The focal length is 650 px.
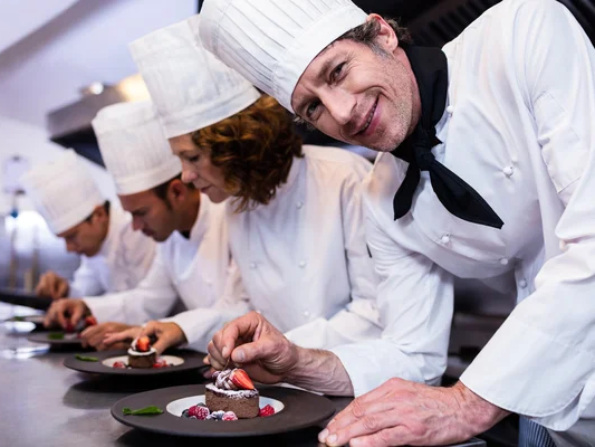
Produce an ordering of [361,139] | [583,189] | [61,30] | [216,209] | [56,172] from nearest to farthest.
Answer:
[583,189] → [361,139] → [216,209] → [56,172] → [61,30]

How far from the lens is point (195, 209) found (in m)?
2.73

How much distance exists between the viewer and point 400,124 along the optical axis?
1370 millimetres

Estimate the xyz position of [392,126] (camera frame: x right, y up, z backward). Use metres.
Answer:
(0.20, 0.20, -1.37)

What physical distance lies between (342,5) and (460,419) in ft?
2.97

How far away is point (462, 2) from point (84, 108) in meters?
3.29

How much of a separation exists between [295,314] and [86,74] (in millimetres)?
5305

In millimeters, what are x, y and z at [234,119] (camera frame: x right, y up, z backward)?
(-201, 336, -2087)

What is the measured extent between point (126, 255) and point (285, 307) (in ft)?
6.57

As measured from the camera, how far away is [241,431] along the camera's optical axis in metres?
0.99

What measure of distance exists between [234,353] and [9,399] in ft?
1.79

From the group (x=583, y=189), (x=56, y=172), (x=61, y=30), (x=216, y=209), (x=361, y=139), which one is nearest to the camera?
(x=583, y=189)

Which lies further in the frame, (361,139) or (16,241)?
(16,241)

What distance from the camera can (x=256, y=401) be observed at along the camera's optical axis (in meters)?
1.18

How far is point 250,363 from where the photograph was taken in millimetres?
1389

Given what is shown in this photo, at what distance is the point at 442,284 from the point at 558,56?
0.66 meters

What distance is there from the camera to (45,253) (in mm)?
6112

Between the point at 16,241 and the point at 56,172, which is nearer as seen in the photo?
the point at 56,172

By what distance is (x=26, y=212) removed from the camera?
6.29 meters

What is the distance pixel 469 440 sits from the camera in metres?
1.05

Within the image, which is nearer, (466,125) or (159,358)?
(466,125)

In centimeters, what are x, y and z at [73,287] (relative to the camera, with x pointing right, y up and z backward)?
(-157, -45, -456)

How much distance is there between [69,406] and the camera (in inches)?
52.8
